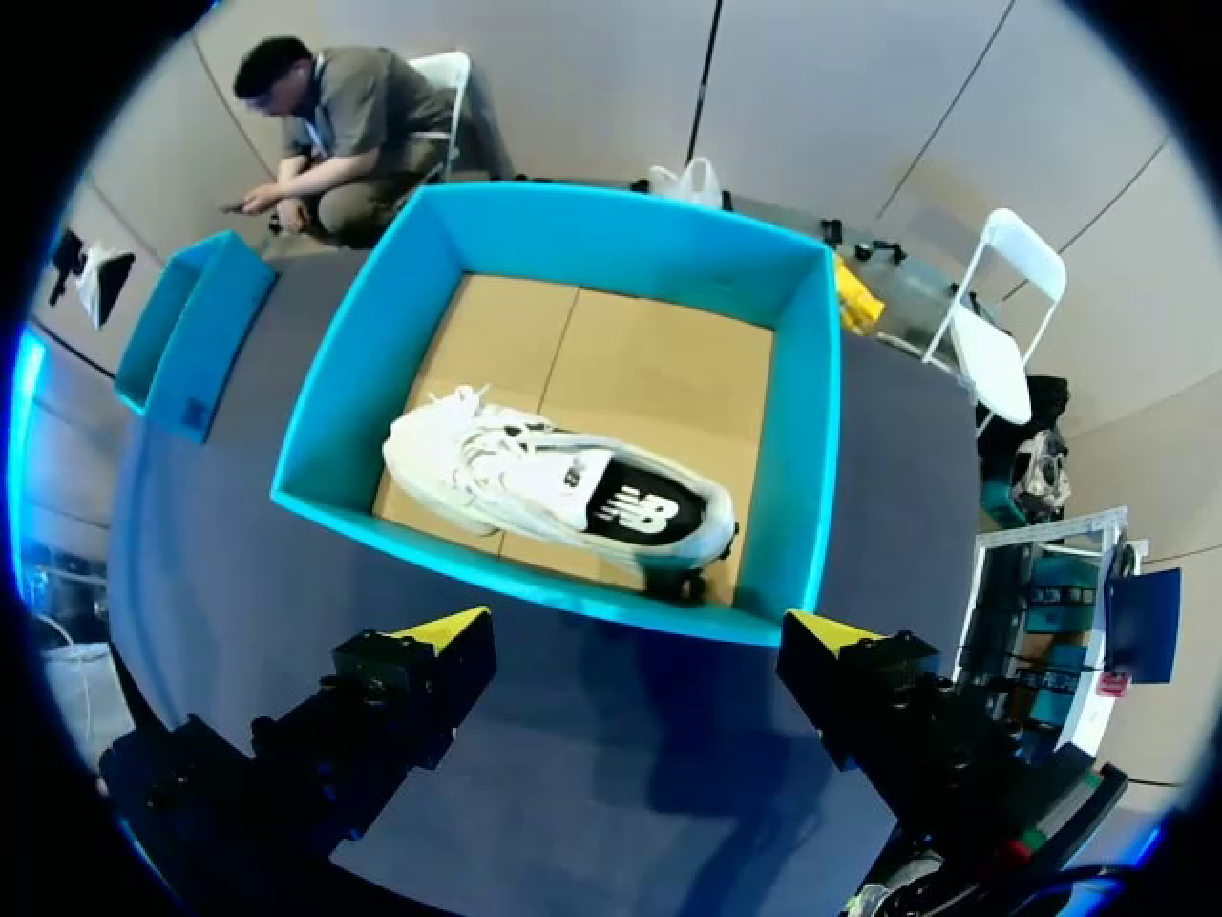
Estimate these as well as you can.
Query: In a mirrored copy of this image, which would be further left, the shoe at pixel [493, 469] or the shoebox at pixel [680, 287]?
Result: the shoebox
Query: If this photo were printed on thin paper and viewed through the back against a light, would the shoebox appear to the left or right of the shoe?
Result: left
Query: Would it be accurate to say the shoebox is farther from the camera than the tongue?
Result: yes
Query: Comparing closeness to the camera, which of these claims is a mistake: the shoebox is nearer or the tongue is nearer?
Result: the shoebox is nearer
